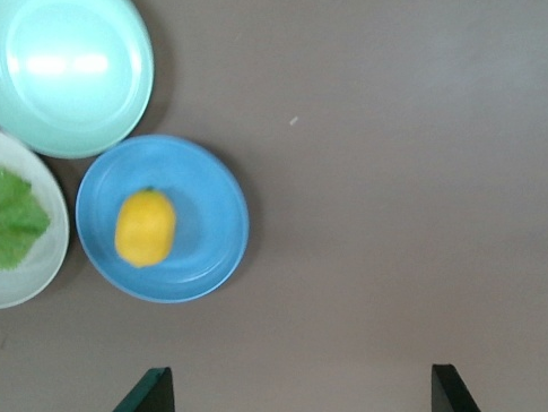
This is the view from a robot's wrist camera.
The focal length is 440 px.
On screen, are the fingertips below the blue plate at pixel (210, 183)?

yes

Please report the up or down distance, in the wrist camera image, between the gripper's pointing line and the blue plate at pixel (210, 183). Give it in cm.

5.5 centimeters up

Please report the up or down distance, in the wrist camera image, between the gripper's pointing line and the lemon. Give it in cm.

1.0 centimeters up

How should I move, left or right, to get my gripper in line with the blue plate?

left

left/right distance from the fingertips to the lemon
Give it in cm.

18.4 centimeters to the left

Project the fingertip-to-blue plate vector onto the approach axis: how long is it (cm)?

around 34.9 centimeters

